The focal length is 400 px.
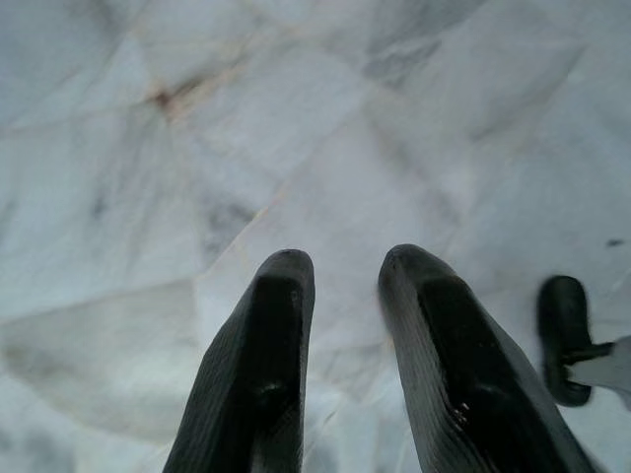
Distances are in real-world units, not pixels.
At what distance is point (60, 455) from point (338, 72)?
79.1 cm

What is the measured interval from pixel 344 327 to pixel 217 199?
0.30m

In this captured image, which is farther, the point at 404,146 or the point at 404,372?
the point at 404,146

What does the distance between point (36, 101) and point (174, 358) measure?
59.1 cm

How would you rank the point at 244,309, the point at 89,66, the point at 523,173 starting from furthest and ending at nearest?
the point at 89,66 → the point at 523,173 → the point at 244,309

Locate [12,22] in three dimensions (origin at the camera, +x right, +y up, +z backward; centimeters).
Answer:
(-64.5, 45.1, -83.9)

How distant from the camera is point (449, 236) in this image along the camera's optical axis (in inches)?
25.54

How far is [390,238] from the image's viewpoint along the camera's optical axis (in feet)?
2.14

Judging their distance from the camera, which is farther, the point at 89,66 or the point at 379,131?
the point at 89,66

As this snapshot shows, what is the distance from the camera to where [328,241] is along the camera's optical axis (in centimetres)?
65.8

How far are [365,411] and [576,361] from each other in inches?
12.31

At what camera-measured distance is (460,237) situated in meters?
0.65

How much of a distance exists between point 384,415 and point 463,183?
0.39m

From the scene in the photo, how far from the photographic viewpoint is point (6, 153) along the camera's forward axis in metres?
0.78

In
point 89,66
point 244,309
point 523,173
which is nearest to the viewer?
point 244,309

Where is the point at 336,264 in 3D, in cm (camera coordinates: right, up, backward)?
(2.6, -4.4, -65.4)

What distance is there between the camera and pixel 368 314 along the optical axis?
643 millimetres

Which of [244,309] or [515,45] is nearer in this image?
[244,309]

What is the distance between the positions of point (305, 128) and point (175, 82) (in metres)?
0.25

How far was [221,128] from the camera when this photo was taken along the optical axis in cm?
68.2

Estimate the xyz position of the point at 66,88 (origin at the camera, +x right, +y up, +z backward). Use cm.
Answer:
(-50.3, 29.6, -79.0)

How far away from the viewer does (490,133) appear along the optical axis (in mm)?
662

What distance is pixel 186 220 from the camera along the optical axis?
26.52 inches
